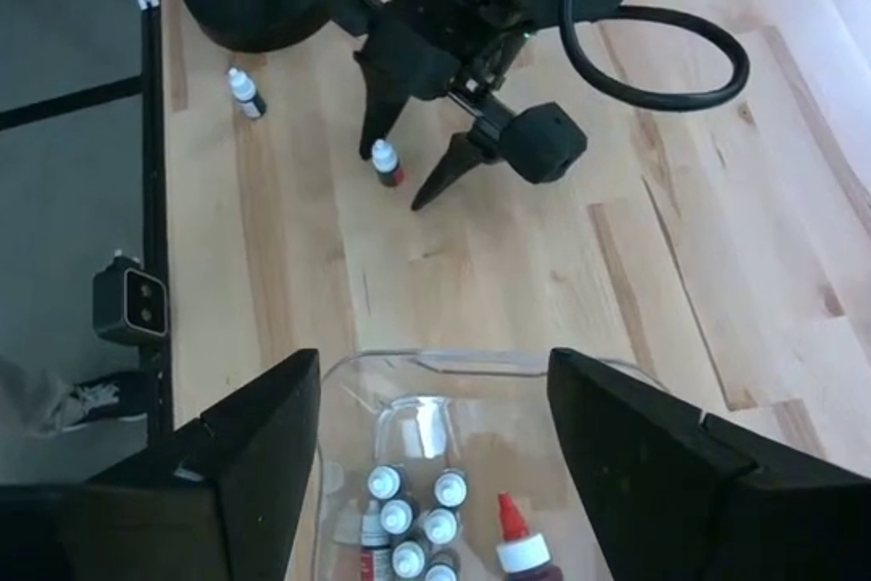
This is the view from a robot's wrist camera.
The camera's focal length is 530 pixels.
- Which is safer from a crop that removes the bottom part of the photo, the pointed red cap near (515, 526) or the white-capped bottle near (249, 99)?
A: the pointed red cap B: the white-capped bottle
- B: the white-capped bottle
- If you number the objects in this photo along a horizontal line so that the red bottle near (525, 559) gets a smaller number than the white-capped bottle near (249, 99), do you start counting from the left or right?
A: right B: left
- A: right
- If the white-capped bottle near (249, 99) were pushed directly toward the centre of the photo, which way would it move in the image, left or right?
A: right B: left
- A: right
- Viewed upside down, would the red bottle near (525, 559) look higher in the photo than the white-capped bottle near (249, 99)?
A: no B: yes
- B: yes
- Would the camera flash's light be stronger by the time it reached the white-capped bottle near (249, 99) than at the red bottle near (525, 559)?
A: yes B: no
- B: no
